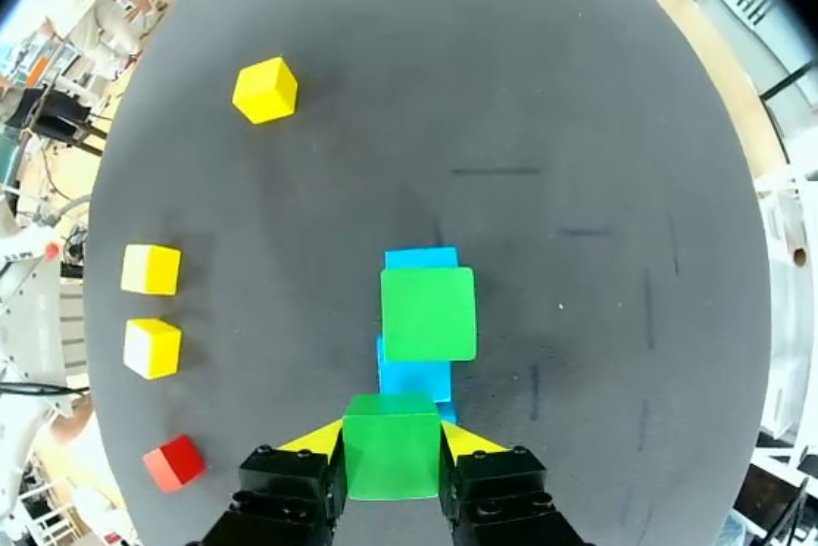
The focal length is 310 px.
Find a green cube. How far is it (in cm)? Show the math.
Pixel: (428, 303)
Edges: (427, 267), (430, 362)
Size in the image = sqrt((430 - 427)**2 + (362 - 267)**2) = 95 px
Real size ~ 3.0 cm
Depth = focal length * real size / size in the image = 310 * 3.0 / 95 = 9.8 cm
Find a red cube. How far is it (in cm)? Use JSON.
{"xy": [174, 462], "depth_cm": 14.4}
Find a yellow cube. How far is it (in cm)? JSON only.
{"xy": [265, 90], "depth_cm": 13.3}
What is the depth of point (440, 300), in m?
0.10
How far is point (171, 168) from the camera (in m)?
0.17
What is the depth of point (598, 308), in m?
0.15
